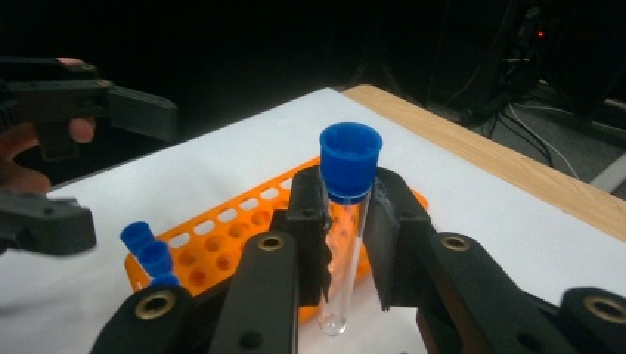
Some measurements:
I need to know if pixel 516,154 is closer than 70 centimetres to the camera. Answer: yes
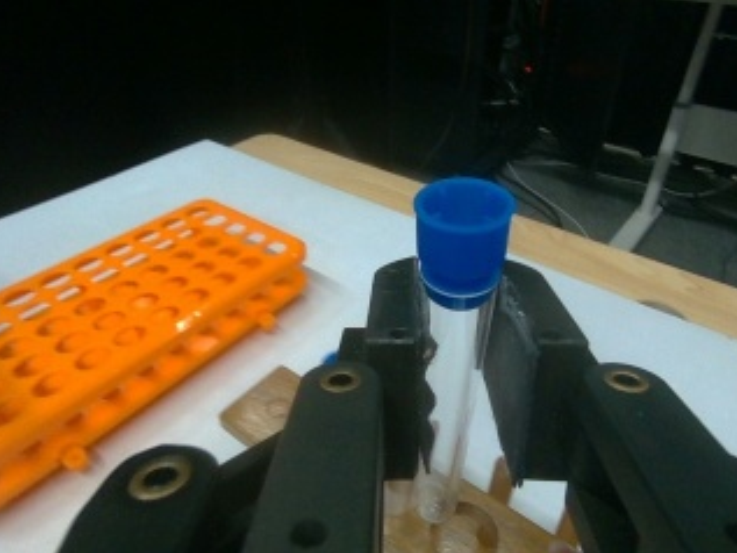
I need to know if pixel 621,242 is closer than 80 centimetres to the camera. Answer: no
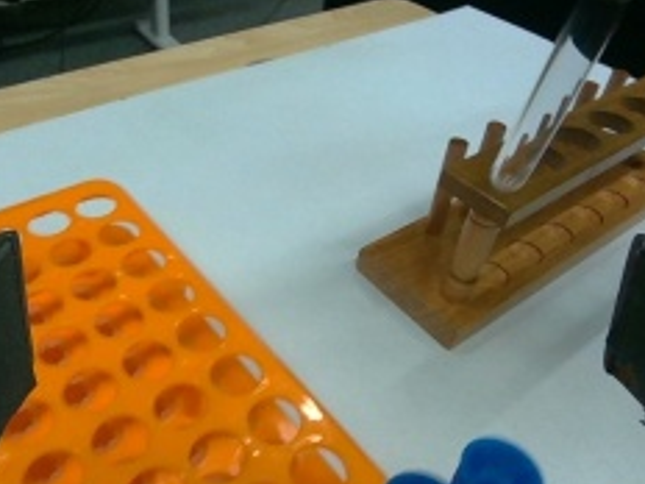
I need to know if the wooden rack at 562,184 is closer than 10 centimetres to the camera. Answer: no
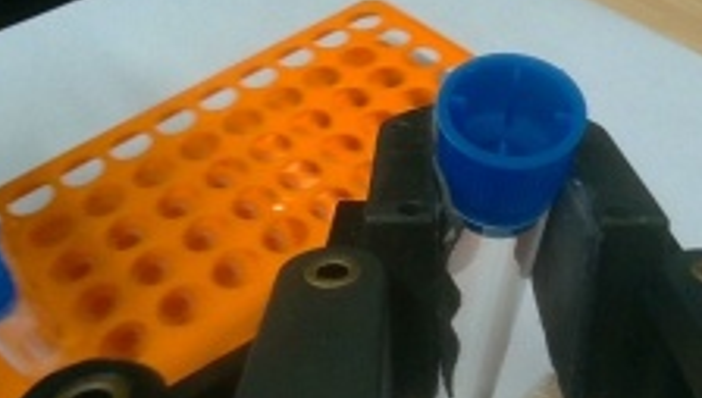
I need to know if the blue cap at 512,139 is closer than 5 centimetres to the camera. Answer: no
